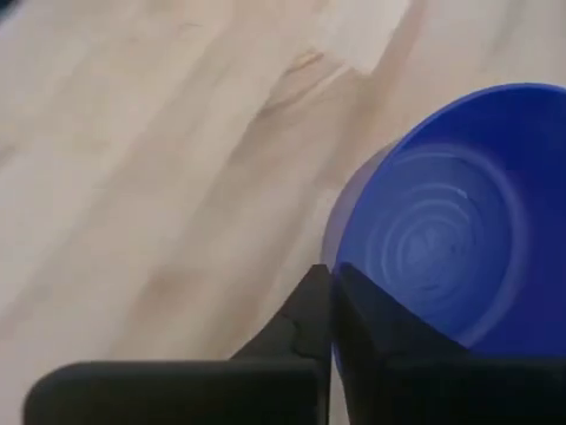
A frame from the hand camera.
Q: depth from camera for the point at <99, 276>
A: I'd estimate 173 mm.
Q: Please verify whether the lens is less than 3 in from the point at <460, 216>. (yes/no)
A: No
